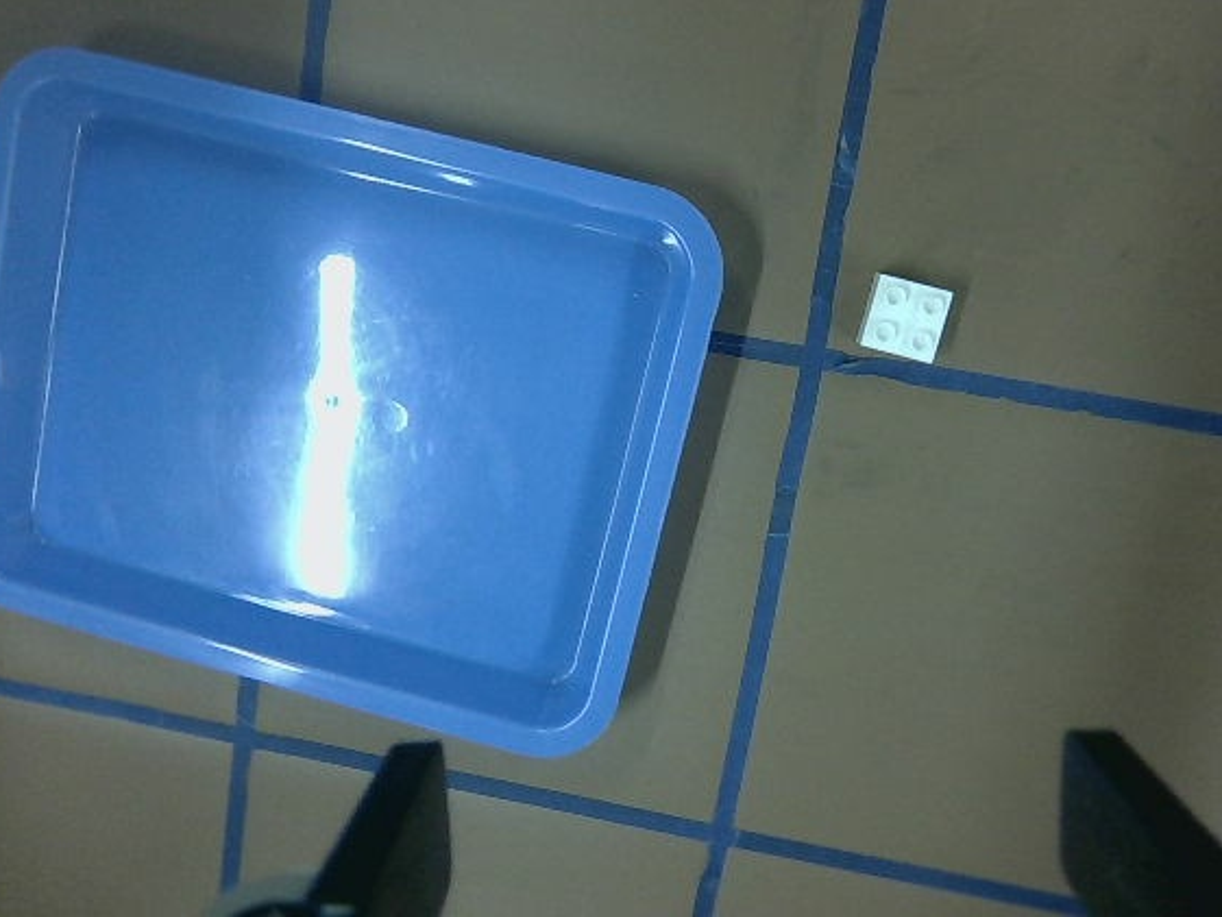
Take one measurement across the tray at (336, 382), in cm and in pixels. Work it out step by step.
Real size ≈ 26.1 cm
Edge pixels: (238, 672), (376, 121)
Size in pixels = √((376 − 238)² + (672 − 121)²) = 568 px
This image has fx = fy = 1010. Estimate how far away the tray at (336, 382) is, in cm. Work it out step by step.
Distance from the camera = focal length × real size / size in pixels = 1010 × 26.1 / 568 = 46.4 cm
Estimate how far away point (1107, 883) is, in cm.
13.0
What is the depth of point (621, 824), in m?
0.501
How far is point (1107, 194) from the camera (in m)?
0.434
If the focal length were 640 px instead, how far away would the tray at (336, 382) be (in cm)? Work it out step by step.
Distance from the camera = focal length × real size / size in pixels = 640 × 26.1 / 568 = 29.4 cm
